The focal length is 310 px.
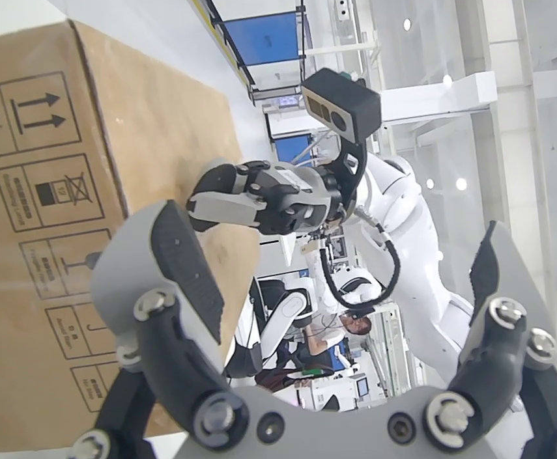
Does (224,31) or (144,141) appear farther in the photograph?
(224,31)

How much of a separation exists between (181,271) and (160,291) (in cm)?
1.1

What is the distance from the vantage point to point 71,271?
0.606 feet

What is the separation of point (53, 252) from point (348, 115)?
0.635 feet

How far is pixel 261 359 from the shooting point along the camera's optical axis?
2158 millimetres

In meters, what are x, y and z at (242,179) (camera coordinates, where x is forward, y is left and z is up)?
(0.255, 0.028, 0.040)

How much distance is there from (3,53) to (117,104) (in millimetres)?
55

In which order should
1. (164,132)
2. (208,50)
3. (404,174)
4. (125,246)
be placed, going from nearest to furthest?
(125,246)
(164,132)
(404,174)
(208,50)

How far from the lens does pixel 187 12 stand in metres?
2.90

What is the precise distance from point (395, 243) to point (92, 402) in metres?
0.29

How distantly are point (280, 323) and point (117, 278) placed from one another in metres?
2.13

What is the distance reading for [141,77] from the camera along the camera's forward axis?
0.20m

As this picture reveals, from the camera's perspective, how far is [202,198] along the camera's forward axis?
0.759ft

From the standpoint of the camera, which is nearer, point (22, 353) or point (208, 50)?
point (22, 353)

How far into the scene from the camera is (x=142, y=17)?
1985 millimetres

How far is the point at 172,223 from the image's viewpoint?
0.10m

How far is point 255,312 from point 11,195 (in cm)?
218.7

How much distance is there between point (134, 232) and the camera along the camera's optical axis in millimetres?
88

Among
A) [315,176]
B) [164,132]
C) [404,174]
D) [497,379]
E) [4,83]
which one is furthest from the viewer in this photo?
[404,174]

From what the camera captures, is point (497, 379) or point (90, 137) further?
point (90, 137)

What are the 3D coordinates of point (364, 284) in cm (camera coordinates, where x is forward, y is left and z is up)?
(200.4, -56.1, -36.1)

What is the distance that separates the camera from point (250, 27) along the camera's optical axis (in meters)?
3.92

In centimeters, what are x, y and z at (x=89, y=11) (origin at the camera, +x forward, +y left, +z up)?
(146.5, 86.6, 99.1)
